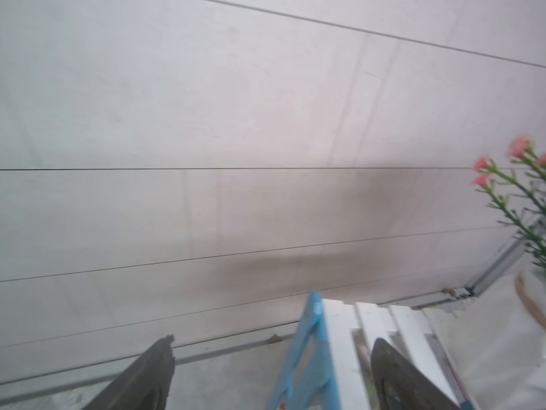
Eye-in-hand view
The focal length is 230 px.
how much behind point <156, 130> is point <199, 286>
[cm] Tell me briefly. With point <156, 130> set to zero depth, point <199, 286> sits at 12.4cm.
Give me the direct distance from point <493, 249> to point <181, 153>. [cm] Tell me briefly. The distance of point <493, 249> from point <181, 153> is about 64.3cm.
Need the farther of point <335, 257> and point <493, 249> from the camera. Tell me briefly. Comparing how far point <335, 257> and point <493, 249> are from the camera, the farther is point <493, 249>.
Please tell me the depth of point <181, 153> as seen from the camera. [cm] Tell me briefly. Measured from the camera, point <181, 153> is 23.5cm away.
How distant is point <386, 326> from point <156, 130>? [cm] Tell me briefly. The segment joining point <156, 130> and point <386, 326> has a length of 25.8cm.
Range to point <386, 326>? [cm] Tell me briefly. From the viewpoint of this photo, point <386, 326> is 18.0cm away.
